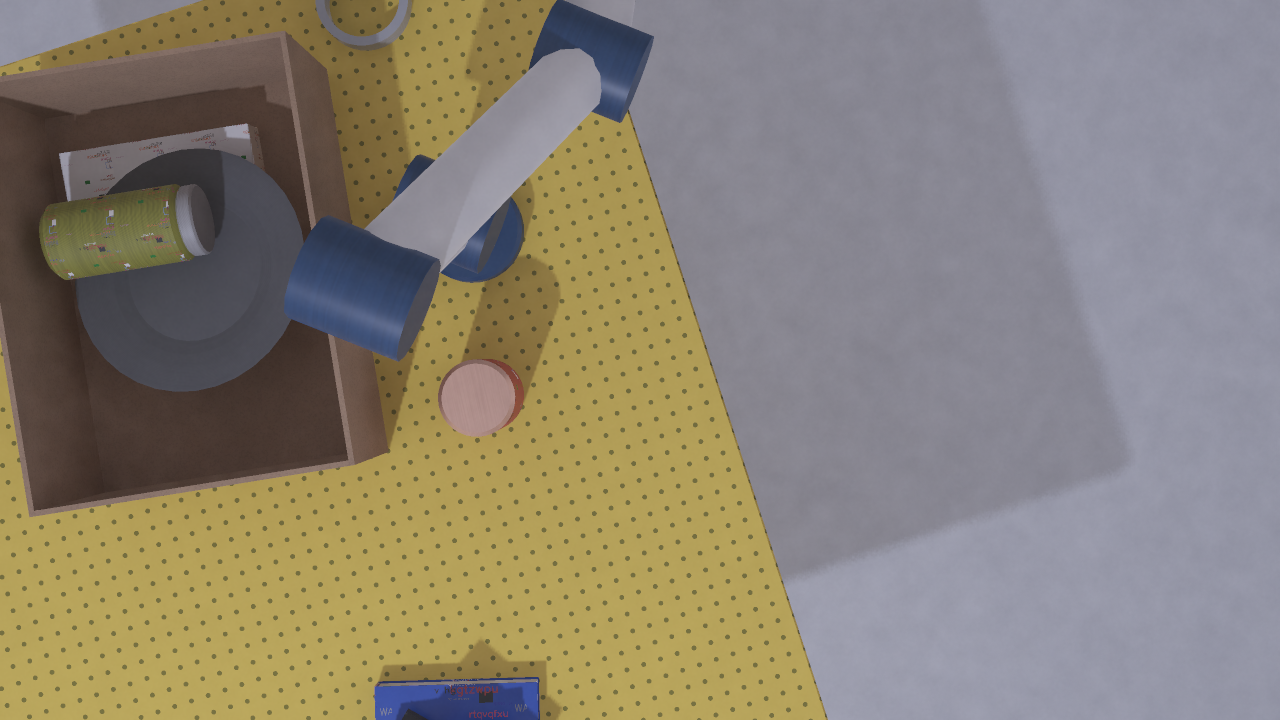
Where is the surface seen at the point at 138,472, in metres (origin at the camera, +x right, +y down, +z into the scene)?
(-0.517, 0.116, 1.425)

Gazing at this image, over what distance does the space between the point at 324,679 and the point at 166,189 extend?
520mm

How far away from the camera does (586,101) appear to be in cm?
116.0

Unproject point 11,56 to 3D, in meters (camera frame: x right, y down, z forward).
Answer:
(-1.078, -0.521, 2.371)

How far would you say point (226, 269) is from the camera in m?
1.365

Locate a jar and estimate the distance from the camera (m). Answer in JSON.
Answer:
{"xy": [126, 231], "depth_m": 1.302}

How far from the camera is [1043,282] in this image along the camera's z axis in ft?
7.788

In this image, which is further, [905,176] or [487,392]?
[905,176]

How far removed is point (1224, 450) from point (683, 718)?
53.72 inches

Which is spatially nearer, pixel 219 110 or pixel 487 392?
pixel 487 392

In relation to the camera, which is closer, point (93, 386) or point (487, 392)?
point (487, 392)

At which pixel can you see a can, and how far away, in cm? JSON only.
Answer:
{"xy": [480, 396], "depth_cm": 131.7}

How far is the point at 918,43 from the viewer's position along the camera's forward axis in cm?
237.2

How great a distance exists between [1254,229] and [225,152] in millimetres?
1778

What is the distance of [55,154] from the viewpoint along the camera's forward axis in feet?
4.670

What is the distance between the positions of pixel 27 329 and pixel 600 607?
620mm

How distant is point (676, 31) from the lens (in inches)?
93.37

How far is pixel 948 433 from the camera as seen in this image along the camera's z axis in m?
2.375

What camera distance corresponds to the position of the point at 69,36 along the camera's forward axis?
7.779 feet
